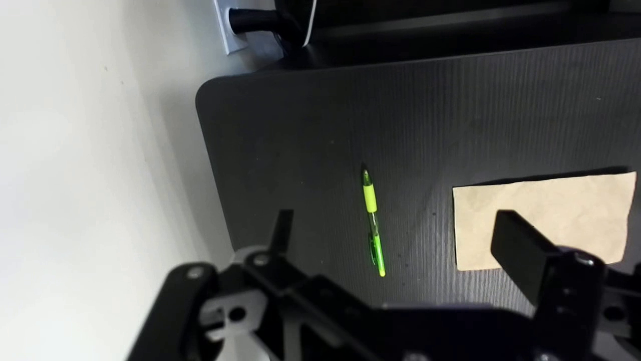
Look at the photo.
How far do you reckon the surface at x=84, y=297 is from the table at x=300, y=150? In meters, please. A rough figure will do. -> approximately 0.26 meters
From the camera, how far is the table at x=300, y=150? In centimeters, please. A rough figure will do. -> approximately 38 centimeters
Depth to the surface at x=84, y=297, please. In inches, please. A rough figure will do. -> approximately 15 inches
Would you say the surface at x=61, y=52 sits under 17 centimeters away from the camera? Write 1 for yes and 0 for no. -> 0
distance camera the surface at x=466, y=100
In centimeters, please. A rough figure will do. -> approximately 35 centimeters
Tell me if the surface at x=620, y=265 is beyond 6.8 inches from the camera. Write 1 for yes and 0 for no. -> 1
